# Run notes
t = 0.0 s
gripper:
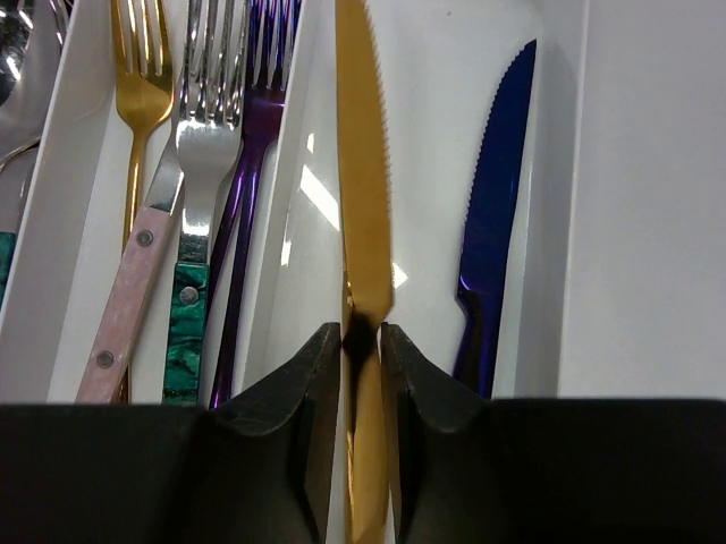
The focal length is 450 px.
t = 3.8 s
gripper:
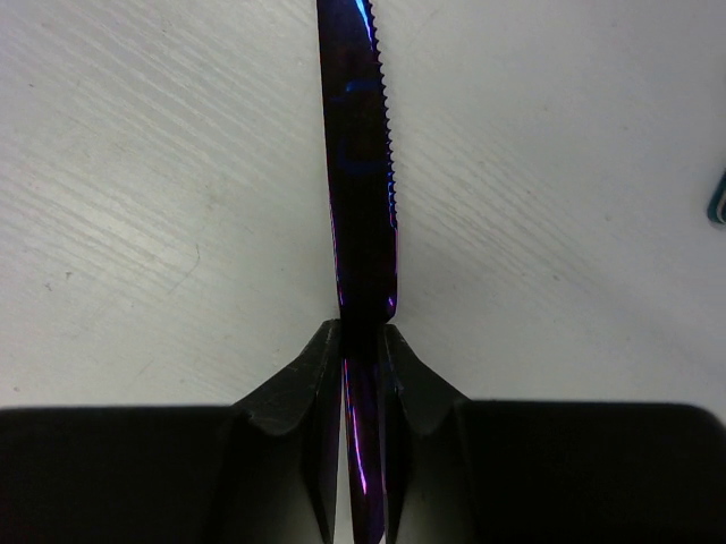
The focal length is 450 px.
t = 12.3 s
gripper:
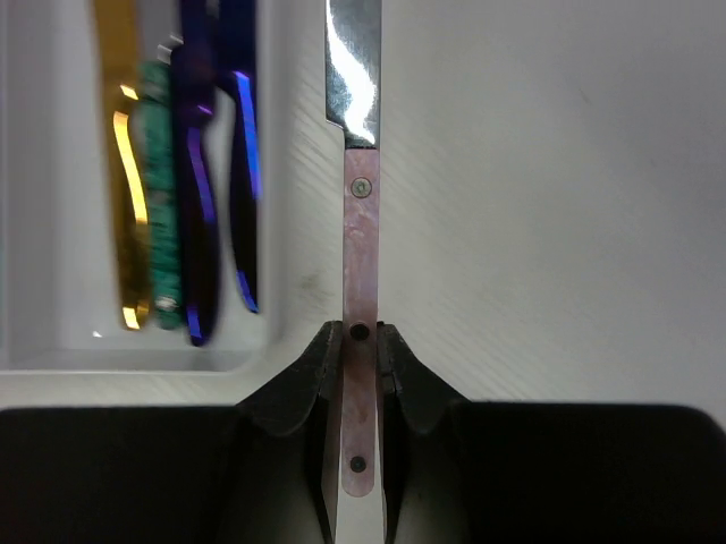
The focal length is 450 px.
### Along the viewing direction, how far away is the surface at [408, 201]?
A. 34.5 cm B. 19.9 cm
B. 19.9 cm

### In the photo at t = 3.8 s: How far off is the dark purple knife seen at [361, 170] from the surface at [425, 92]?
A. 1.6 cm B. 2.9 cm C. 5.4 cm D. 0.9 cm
B. 2.9 cm

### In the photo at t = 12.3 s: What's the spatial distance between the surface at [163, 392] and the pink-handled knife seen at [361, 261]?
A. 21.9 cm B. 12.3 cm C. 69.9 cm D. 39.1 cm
B. 12.3 cm

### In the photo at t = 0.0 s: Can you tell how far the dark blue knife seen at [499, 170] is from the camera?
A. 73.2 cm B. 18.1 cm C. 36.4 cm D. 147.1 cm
B. 18.1 cm

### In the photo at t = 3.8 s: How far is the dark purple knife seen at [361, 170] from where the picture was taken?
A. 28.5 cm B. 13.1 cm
B. 13.1 cm

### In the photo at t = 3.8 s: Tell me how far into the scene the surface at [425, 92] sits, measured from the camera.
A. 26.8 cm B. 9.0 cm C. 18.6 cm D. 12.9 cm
D. 12.9 cm

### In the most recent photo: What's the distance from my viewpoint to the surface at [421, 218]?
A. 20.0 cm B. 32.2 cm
A. 20.0 cm

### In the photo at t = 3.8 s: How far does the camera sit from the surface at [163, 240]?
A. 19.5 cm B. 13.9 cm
B. 13.9 cm

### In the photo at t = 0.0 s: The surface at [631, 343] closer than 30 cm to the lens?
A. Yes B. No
A. Yes

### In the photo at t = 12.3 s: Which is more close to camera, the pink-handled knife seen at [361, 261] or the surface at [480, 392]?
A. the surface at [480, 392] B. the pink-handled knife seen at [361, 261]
B. the pink-handled knife seen at [361, 261]

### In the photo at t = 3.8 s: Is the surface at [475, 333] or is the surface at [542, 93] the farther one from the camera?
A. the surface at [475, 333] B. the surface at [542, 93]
A. the surface at [475, 333]

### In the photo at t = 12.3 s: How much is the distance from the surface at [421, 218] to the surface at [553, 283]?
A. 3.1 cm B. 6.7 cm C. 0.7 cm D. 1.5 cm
B. 6.7 cm

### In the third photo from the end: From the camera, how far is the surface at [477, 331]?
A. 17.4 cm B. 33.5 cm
A. 17.4 cm

